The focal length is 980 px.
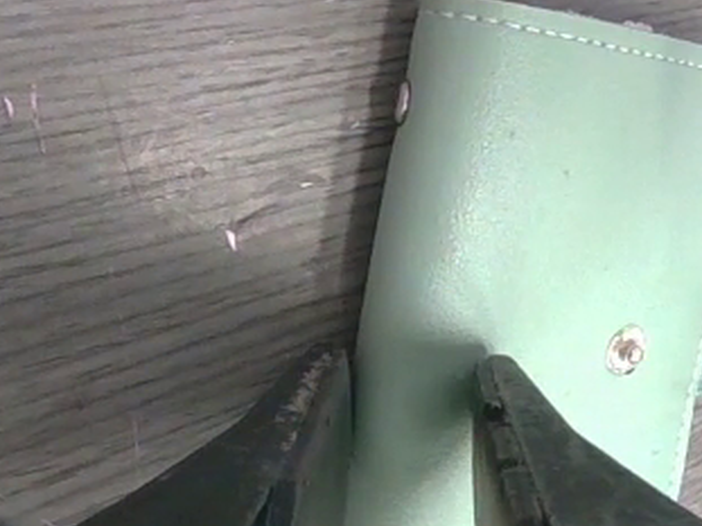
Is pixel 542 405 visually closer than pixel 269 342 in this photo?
Yes

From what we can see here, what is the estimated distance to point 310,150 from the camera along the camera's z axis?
0.458 feet

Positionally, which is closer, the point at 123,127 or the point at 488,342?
the point at 123,127

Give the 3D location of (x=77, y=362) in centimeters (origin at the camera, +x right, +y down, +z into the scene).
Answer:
(-3.5, 1.3, 12.9)

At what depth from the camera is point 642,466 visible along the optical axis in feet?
0.569

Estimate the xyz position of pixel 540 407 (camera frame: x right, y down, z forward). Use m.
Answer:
(0.023, 0.017, 0.117)

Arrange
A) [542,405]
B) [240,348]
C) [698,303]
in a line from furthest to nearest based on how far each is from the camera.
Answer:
[698,303]
[240,348]
[542,405]

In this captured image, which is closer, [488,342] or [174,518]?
[174,518]

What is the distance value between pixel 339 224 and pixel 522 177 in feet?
0.092

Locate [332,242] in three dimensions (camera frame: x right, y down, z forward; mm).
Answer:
(-2, -3, 146)

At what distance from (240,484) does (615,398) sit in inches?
3.55

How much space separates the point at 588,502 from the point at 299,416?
0.132 ft

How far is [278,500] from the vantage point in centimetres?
9.1

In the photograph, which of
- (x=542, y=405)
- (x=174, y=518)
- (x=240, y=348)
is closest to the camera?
(x=174, y=518)

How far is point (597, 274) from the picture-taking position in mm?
155

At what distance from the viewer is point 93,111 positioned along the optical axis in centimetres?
12.2

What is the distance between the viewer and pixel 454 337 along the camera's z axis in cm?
14.4

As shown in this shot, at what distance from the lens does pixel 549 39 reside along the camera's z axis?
0.456ft

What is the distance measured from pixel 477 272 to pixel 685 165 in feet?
0.144

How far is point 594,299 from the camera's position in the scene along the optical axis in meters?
0.155

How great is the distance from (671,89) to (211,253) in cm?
7.7

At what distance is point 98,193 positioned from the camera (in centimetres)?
12.4
